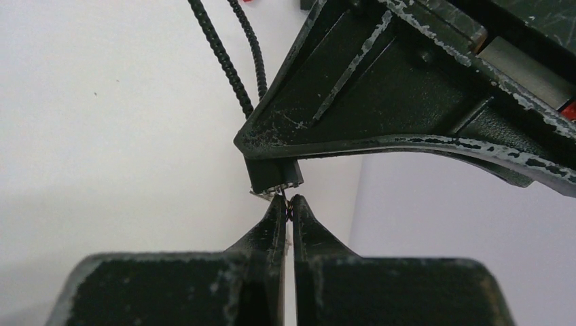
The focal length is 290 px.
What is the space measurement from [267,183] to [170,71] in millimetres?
232

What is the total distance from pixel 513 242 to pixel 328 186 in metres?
0.373

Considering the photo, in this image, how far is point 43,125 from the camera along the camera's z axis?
9.19 inches

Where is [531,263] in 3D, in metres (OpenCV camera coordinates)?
(0.455, 0.190, 0.546)

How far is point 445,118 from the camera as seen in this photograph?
94mm

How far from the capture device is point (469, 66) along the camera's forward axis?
0.081 metres

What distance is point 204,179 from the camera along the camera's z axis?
1.211 ft

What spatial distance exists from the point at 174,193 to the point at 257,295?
1.052ft

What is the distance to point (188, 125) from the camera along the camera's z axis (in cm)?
33.6

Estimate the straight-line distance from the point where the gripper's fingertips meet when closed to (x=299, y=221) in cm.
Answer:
4.6

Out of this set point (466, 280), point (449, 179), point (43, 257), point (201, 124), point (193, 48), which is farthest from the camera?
point (449, 179)

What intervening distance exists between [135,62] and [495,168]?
0.298 meters

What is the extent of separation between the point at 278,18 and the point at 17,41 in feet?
0.958

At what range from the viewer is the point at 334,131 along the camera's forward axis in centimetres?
11.2

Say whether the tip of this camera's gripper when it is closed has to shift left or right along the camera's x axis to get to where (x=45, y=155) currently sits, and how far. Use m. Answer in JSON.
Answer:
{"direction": "left", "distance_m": 0.202}

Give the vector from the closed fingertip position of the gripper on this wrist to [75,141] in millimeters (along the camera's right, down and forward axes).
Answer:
(-187, -37, 103)

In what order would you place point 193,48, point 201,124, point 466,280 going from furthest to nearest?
point 201,124
point 193,48
point 466,280

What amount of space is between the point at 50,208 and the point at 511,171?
1.076 ft

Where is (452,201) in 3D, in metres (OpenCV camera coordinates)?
(0.347, 0.081, 0.623)

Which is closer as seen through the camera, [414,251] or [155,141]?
[155,141]

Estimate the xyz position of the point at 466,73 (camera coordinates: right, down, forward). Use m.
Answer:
(0.051, -0.026, 0.084)

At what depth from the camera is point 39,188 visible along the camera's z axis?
240 mm

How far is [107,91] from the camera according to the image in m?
0.264

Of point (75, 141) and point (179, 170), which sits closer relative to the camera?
point (75, 141)

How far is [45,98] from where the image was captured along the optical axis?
0.759ft

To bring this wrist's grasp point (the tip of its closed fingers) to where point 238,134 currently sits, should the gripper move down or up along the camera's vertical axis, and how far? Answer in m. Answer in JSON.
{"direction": "up", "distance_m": 0.031}

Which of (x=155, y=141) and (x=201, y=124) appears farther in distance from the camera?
(x=201, y=124)
